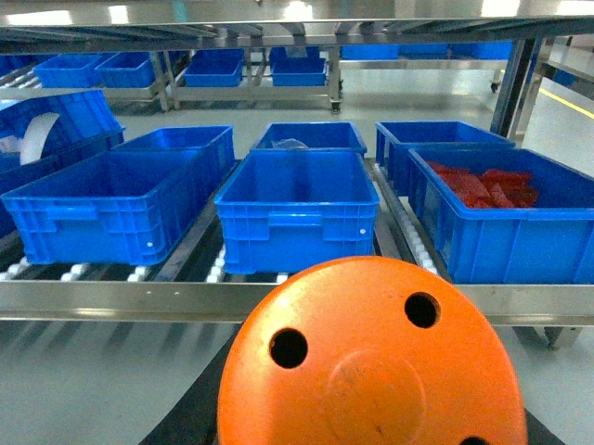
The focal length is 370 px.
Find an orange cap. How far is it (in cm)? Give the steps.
Location: (371, 362)
Edges: (230, 350), (505, 350)
Size in pixels = 505 - 230 = 275 px
Physical size ≈ 5.7 cm
Depth = focal length × physical size / size in pixels = 370 × 5.7 / 275 = 7.7 cm
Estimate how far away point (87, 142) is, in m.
1.299
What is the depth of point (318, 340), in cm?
7.6
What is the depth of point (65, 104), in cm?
125.8
